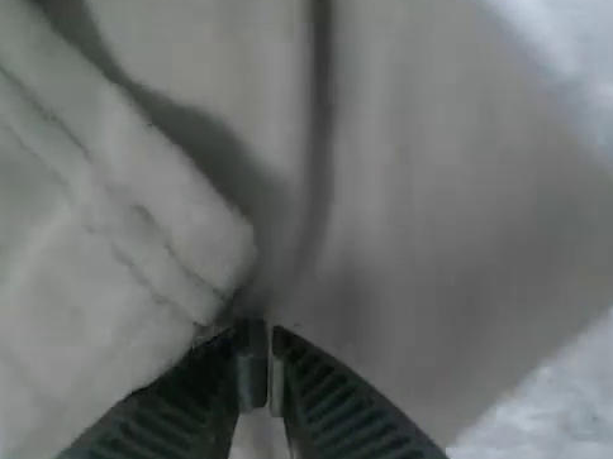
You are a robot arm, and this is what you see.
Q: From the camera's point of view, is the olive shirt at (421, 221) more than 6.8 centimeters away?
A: Yes.
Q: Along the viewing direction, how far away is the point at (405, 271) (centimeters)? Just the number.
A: 14.3
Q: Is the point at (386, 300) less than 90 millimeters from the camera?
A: No.
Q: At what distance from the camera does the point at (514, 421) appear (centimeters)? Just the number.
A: 16.6
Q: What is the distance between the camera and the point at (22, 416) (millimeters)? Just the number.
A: 146
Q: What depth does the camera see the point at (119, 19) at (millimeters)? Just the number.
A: 126
